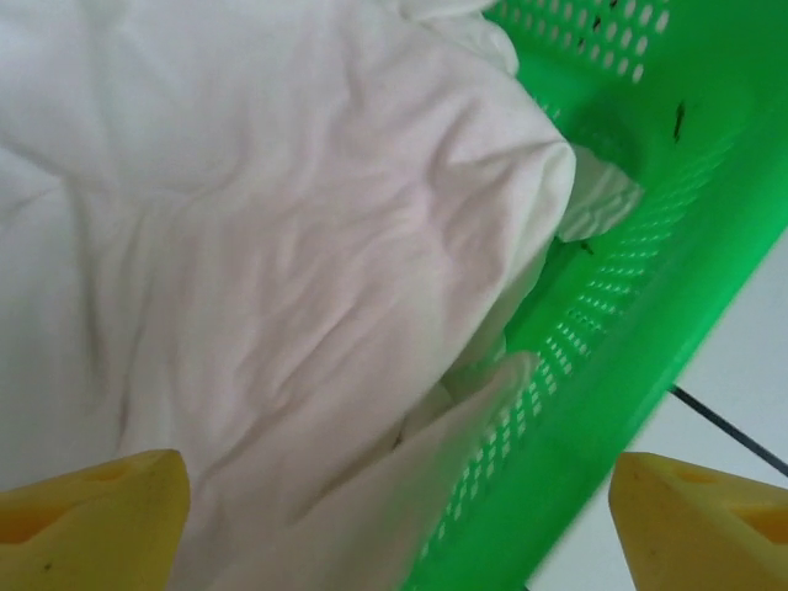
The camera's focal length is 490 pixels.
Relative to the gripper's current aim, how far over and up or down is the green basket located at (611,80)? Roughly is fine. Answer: Right: 10 centimetres / up: 6 centimetres
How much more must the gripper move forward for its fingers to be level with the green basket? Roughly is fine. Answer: 17 centimetres
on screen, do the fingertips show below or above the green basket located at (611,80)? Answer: Below
